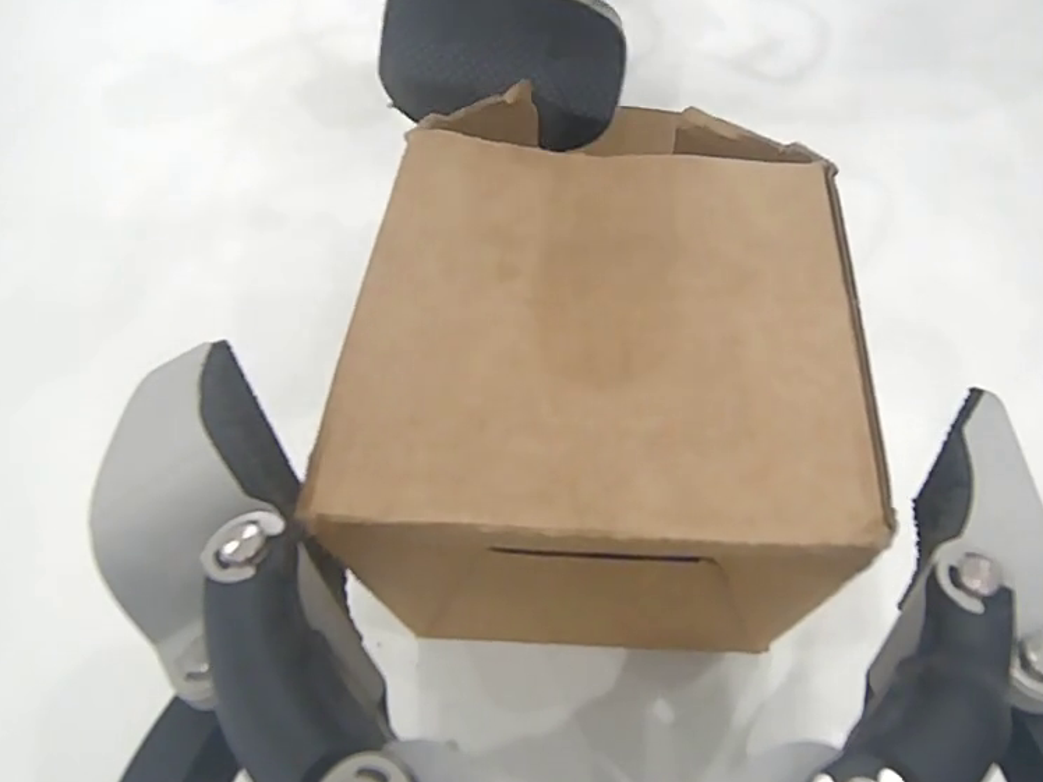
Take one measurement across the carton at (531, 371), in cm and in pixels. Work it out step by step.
Physical size ~ 8.3 cm
Edges: (338, 361), (873, 389)
Size in the image = sqrt((873 - 338)**2 + (389 - 361)**2) = 536 px
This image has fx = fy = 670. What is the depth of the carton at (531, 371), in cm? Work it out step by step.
Depth = focal length * physical size / size in the image = 670 * 8.3 / 536 = 10.4 cm
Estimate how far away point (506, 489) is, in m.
0.09
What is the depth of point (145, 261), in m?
0.21
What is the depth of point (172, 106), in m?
0.25
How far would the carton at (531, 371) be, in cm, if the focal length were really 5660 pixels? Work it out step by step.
Depth = focal length * physical size / size in the image = 5660 * 8.3 / 536 = 87.6 cm
